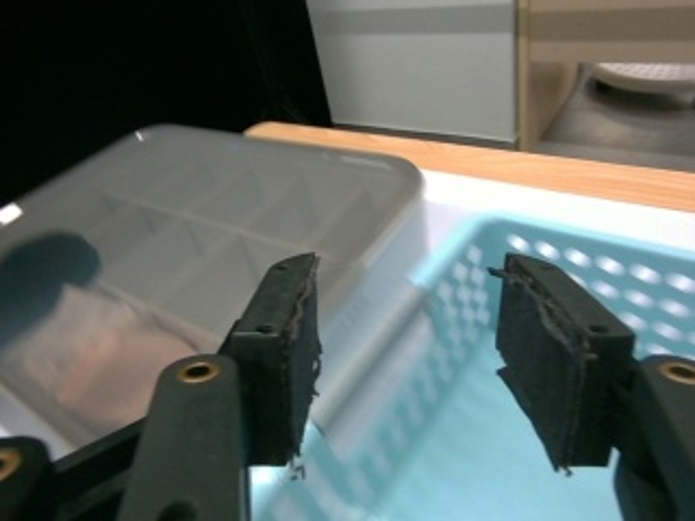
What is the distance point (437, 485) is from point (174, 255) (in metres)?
0.23

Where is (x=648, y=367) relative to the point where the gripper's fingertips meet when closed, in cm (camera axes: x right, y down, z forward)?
(3.0, 0.7, -4.6)

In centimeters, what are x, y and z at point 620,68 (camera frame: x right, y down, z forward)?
(94.4, -66.5, 158.2)

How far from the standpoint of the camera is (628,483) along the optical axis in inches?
2.60

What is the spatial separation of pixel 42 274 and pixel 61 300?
0.124ft

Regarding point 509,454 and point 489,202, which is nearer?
point 509,454

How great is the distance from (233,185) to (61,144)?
910mm

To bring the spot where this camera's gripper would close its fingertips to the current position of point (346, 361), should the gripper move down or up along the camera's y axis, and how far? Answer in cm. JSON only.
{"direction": "down", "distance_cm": 3.3}

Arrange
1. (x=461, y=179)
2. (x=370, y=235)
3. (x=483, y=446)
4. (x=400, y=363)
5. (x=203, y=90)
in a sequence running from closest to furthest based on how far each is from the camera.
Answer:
1. (x=400, y=363)
2. (x=483, y=446)
3. (x=370, y=235)
4. (x=461, y=179)
5. (x=203, y=90)

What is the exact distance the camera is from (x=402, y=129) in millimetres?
1670

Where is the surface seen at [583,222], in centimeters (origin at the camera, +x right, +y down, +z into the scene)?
(17.7, -2.8, 34.5)

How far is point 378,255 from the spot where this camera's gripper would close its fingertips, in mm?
141

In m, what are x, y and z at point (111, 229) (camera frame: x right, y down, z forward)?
(-0.186, -0.025, 0.379)

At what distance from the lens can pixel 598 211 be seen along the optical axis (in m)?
0.35

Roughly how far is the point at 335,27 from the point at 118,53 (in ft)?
2.34

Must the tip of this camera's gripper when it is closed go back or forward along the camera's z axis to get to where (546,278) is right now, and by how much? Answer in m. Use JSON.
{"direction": "back", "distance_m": 0.024}

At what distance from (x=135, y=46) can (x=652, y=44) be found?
1.26 meters

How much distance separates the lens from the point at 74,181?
41.6 centimetres

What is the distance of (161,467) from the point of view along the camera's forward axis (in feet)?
0.17

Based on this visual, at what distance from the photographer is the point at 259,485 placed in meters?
0.16

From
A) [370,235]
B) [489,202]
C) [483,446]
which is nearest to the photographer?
[483,446]

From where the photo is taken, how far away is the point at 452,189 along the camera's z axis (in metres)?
0.41

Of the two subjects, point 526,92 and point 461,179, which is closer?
point 461,179

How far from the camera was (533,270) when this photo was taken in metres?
0.09

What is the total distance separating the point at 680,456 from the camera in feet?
0.17

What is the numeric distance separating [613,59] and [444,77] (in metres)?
0.47

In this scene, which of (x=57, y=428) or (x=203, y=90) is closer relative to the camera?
(x=57, y=428)
